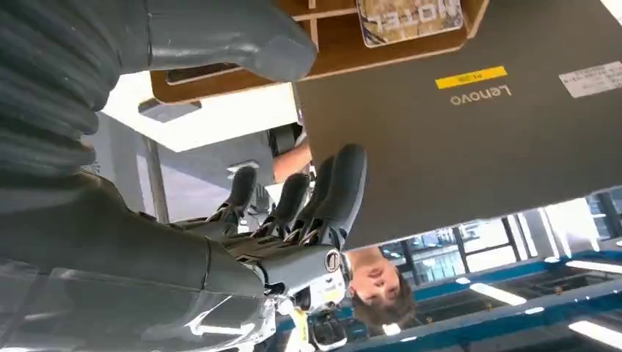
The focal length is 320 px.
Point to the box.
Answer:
(331, 45)

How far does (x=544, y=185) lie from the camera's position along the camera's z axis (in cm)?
24.3

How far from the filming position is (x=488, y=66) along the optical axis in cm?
27.5

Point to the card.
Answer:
(411, 16)

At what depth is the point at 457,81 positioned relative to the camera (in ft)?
0.894
